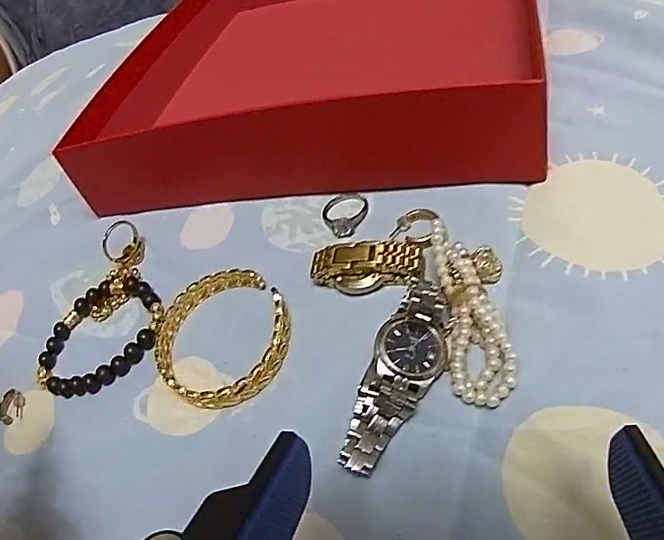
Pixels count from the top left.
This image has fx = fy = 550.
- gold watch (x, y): (369, 262)
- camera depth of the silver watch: 17.2 cm.
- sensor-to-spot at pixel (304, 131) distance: 21.8 cm.
